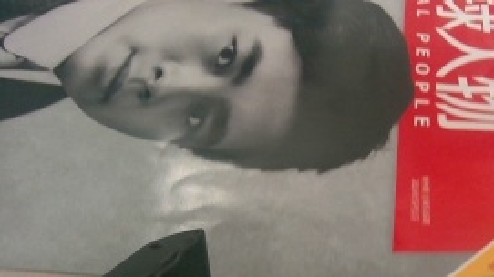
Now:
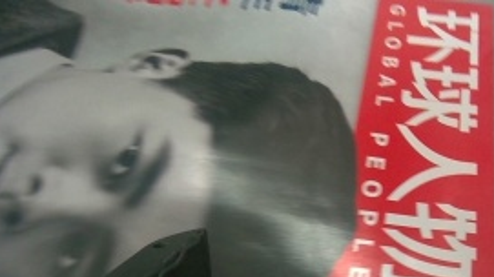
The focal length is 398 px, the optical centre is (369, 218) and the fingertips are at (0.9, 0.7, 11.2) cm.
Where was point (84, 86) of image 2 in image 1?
[182, 8]
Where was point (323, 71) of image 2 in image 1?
out of view
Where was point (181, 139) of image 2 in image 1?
[268, 40]
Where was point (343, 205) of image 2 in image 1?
[402, 78]
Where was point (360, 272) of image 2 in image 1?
[421, 119]
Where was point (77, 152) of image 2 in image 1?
[187, 51]
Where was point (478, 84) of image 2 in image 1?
[493, 2]
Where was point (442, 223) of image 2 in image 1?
[478, 88]
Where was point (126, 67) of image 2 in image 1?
out of view
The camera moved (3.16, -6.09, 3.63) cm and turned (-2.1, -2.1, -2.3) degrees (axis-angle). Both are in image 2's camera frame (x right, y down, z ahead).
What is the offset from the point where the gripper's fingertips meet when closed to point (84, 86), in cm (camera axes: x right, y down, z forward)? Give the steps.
Match in image 1: (182, 8)
Lens distortion: small
Corrected for the turn = (182, 8) rotated by (2.1, 2.1, 2.3) degrees = (205, -15)
Disparity in x = 205 − 84 = 121 px
Pixels from centre = 205 − 369 = -164 px
Depth = (focal length × move right − pixels from centre × move ahead) / disparity = (398 × 3.16 − (-164) × 3.63) / 121 = (1257.68 − (-595.32)) / 121 = 1853 / 121 = 15.3 cm
Right of the camera = (x − centre x) × depth / focal length = (84 − 369) × 15.3 / 398 = -11.0 cm
Down from the camera = (y − centre y) × depth / focal length = (86 − 218) × 15.3 / 398 = -5.1 cm
From the fingertips = (right, down, depth) − fingertips = (-11.0, -5.1, 15.3) − (0.9, 0.7, 11.2) = (-11.9, -5.8, 4.1) cm
If I closed now, would that point be between the fingertips? no
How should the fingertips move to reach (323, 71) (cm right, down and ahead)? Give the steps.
Match in image 1: out of view, so can't triangulate
Depth by eye ≈ 15.7 cm
Right of the camera = (x − centre x) × depth / focal length = (323 − 369) × 15.7 / 398 = -1.8 cm
Down from the camera = (y − centre y) × depth / focal length = (71 − 218) × 15.7 / 398 = -5.8 cm
From the fingertips = (right, down, depth) − fingertips = (-1.8, -5.8, 15.7) − (0.9, 0.7, 11.2) = (-2.7, -6.5, 4.5) cm
If I closed now, would that point be between the fingertips? no
